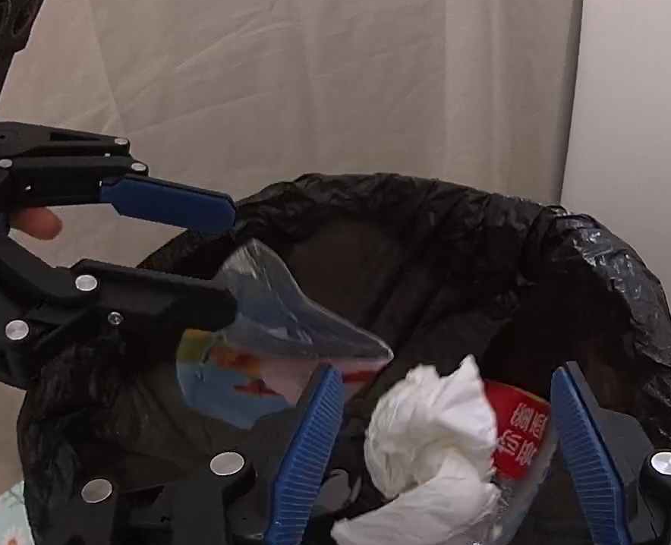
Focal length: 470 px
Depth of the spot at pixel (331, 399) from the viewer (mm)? 111 mm.
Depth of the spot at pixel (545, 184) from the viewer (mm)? 1159 mm.
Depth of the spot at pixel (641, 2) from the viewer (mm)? 716 mm.
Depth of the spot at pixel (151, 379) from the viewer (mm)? 229 mm.
